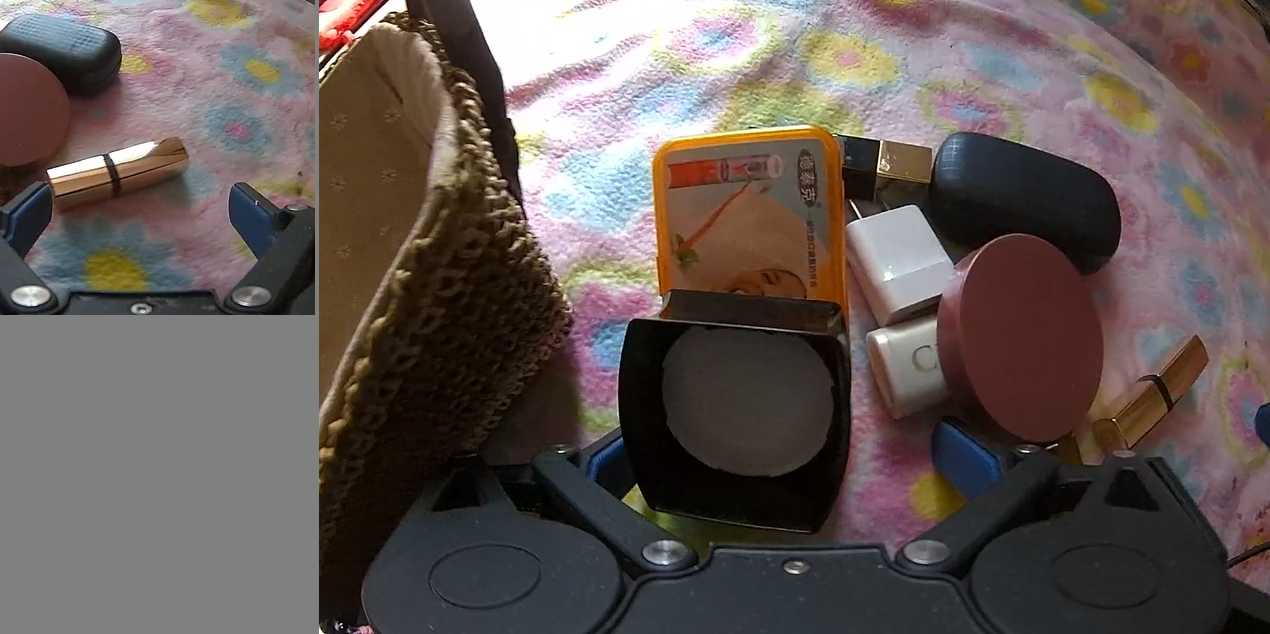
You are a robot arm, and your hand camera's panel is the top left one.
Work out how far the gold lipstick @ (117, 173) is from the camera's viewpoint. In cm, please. 18 centimeters
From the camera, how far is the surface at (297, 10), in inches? 14 inches
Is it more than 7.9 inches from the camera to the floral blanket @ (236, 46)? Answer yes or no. yes
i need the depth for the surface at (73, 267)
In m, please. 0.16 meters
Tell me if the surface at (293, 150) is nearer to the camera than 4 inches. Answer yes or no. no
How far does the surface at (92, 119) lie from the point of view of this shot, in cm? 22 centimeters
